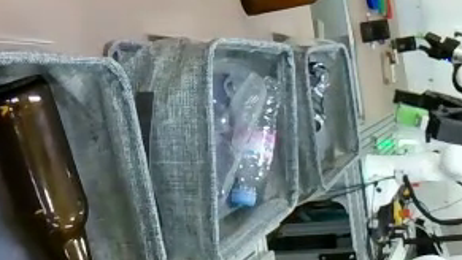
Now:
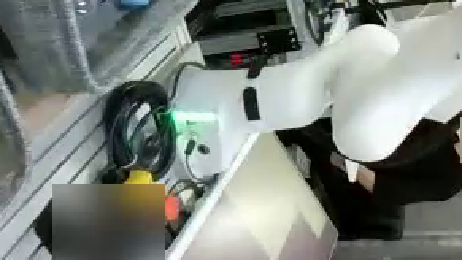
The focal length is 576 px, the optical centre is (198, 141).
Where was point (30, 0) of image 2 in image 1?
[184, 183]
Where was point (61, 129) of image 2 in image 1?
out of view
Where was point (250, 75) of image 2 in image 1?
out of view
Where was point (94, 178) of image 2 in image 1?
out of view
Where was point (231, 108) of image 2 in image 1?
out of view
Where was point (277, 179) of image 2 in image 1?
out of view
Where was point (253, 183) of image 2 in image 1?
out of view
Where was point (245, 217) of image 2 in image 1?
out of view
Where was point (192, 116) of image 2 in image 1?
out of view
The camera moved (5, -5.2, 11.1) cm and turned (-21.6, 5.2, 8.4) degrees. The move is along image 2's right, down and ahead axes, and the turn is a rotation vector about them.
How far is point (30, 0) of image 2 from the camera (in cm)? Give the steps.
Match in image 1: (184, 183)
Lens distortion: too large to triangulate
Depth by eye: about 38.7 cm
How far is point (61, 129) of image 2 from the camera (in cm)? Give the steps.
Match in image 1: out of view, so can't triangulate
Depth by eye: about 75.1 cm
